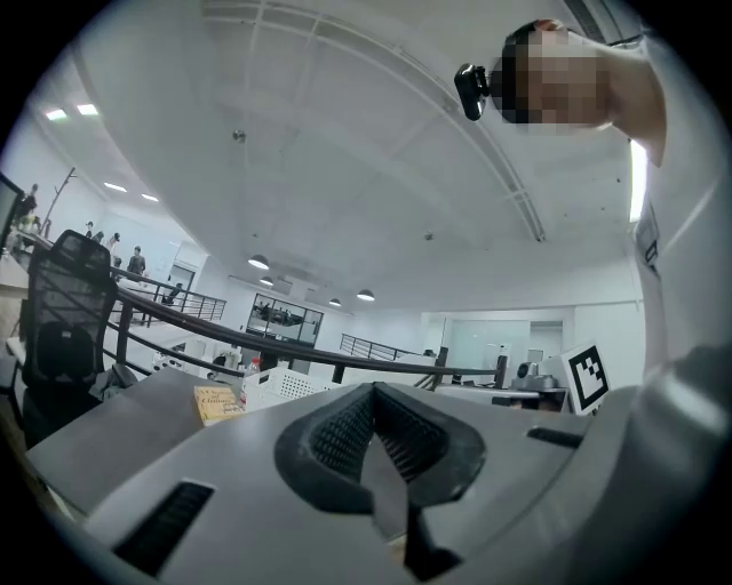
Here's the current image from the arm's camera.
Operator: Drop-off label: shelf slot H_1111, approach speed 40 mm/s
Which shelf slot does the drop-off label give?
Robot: The label gives shelf slot H_1111.
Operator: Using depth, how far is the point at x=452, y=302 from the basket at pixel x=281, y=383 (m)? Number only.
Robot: 3.90
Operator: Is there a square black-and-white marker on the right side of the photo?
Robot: Yes, there is.
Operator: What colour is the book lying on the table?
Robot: Yellow
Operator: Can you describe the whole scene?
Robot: A gripper is held over a grey table in a bright, white-walled indoor space with railings and ceiling lights. A person with a blurred face and a device on their head leans in at the upper right. An office chair stands on the left, and other people are visible in the distance.
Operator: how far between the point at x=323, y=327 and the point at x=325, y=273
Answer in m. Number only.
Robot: 1.99
